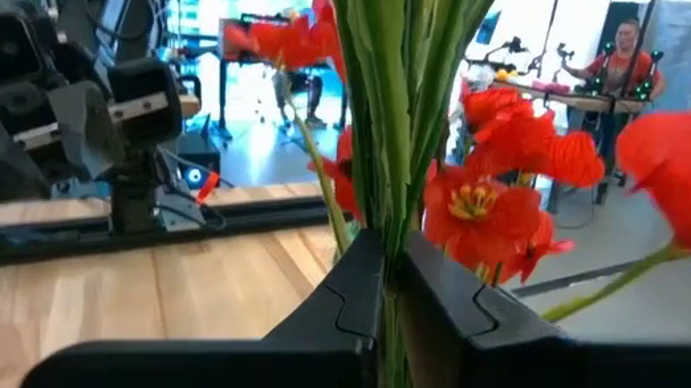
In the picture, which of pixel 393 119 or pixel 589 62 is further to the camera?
pixel 589 62

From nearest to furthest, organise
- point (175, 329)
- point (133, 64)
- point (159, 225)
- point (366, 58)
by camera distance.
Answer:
point (366, 58)
point (133, 64)
point (175, 329)
point (159, 225)

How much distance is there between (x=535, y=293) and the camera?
216.1 centimetres

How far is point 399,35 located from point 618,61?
406.0 cm

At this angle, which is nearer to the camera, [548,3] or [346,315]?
[346,315]

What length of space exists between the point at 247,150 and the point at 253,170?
1.699 feet

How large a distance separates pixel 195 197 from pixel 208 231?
6.3 cm

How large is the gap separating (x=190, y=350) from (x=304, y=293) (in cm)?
48.5

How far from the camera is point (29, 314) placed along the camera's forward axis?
0.430 meters

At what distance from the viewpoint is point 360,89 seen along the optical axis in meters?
0.097

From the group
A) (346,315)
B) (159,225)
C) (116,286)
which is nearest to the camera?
(346,315)

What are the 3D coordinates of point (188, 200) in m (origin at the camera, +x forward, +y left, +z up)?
(0.626, 0.224, -0.009)

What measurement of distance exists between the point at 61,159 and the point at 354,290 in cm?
29.2

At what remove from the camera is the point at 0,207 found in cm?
63.0

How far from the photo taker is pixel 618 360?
0.035 metres

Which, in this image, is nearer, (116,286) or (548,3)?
(116,286)

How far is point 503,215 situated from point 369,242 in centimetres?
6.1

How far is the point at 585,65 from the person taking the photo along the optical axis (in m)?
3.508

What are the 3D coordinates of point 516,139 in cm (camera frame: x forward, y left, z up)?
(13.4, -5.4, 1.7)

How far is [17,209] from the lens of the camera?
0.629 metres

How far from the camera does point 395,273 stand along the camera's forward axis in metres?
0.099

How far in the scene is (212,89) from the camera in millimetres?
3858

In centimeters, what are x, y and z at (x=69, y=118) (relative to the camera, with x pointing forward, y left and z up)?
(26.2, 16.7, 4.6)
